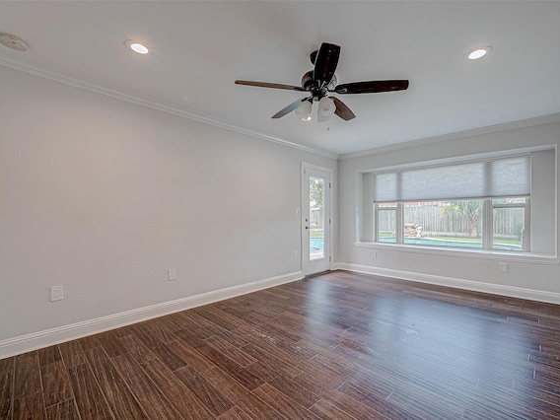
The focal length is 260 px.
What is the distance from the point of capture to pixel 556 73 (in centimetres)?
242

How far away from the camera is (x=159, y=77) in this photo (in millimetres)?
2542

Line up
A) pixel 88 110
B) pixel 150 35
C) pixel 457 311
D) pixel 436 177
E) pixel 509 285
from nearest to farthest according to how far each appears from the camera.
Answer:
pixel 150 35, pixel 88 110, pixel 457 311, pixel 509 285, pixel 436 177

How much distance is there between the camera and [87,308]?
264cm

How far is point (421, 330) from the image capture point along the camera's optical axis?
8.78 ft

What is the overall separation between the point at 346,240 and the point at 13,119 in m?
5.17

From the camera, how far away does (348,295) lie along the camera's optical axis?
3.84 meters

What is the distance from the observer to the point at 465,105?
3149 mm

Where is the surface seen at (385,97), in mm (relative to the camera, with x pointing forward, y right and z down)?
(2871, 1163, -1238)

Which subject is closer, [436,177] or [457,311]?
[457,311]

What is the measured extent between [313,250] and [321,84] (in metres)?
3.59

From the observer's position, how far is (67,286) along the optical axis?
8.32 ft

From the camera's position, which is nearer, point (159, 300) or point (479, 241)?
point (159, 300)

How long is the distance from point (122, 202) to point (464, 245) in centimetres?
512

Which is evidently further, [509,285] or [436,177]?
[436,177]

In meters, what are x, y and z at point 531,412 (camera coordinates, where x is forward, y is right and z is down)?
(1.58, 1.53, 1.23)

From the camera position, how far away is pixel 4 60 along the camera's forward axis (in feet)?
7.34

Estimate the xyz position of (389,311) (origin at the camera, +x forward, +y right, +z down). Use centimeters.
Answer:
(321, 135, 123)

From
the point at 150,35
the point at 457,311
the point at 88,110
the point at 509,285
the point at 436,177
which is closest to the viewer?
the point at 150,35

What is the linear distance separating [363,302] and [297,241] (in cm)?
166

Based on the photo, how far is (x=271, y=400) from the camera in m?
1.70

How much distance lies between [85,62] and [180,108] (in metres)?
1.07

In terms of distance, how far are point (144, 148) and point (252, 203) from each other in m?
1.68
